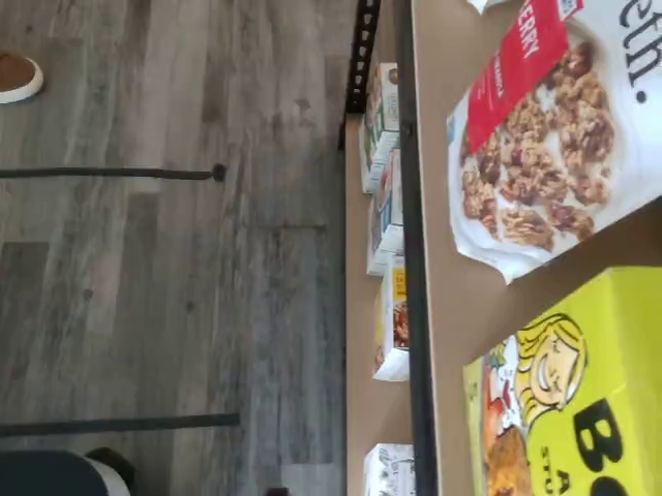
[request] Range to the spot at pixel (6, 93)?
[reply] 121 centimeters
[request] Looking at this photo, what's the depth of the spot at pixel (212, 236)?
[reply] 115 centimeters
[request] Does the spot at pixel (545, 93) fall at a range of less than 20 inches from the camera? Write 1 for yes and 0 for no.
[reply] 1
